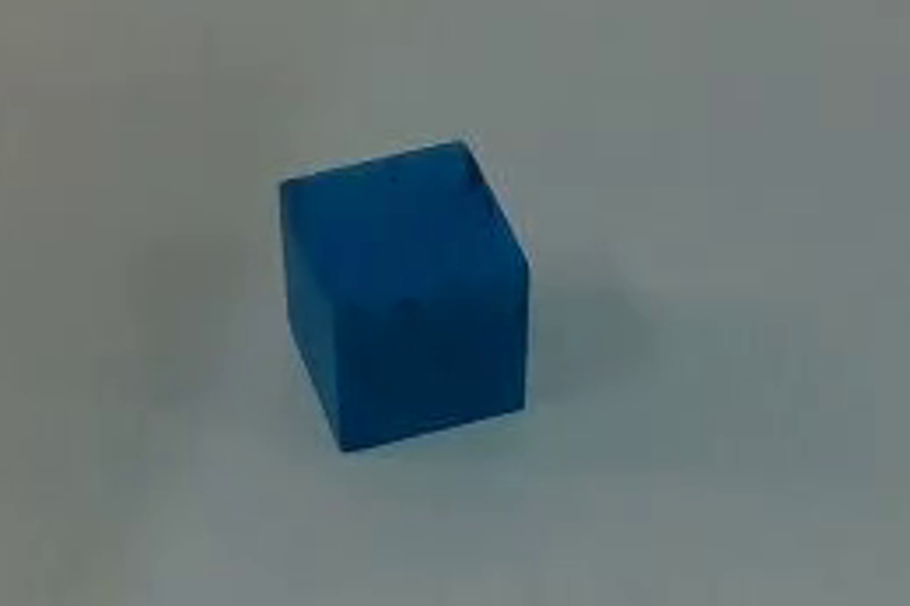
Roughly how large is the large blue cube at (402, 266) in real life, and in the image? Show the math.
Physical size ≈ 6.6 cm
Opposite edges: (377, 162), (441, 424)
Size in the image = √((441 − 377)² + (424 − 162)²) = 270 px
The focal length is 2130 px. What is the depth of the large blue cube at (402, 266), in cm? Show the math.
Distance from the camera = focal length × physical size / size in the image = 2130 × 6.6 / 270 = 52.1 cm
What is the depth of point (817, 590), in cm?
49.9
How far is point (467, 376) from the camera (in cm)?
52.1
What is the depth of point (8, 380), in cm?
55.0
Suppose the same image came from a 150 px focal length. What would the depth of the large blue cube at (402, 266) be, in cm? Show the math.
Distance from the camera = focal length × physical size / size in the image = 150 × 6.6 / 270 = 3.7 cm
